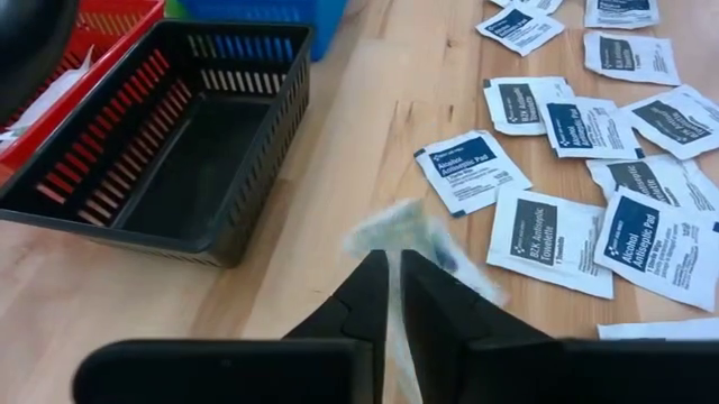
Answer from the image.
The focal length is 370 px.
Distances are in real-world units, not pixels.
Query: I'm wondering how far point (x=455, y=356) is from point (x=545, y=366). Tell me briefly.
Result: Close to 1.0 inches.
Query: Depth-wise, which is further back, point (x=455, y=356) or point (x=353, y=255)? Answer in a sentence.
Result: Point (x=353, y=255) lies farther out.
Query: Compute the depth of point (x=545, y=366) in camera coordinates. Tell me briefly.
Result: Depth: 1.5 inches.
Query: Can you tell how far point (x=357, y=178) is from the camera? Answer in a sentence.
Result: The camera is 8.4 inches from point (x=357, y=178).
